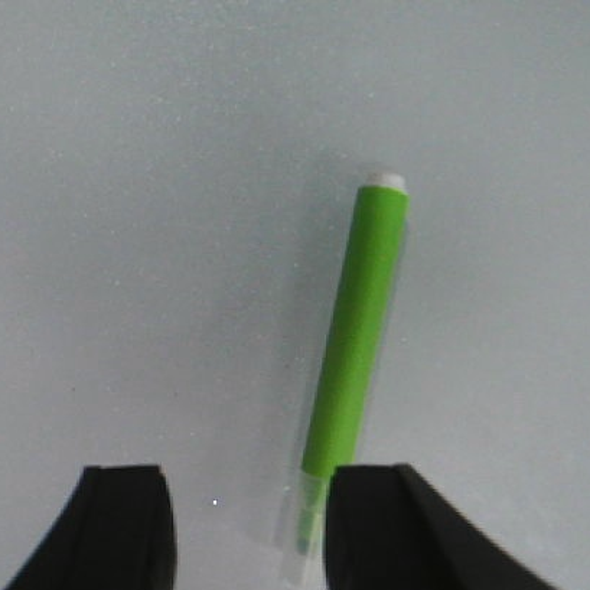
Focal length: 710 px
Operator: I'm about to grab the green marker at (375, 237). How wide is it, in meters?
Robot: Just about 0.017 m.
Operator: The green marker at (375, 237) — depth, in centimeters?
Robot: The camera is 21.7 cm from the green marker at (375, 237).
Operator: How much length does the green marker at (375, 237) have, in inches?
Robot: About 4.9 in, I think.
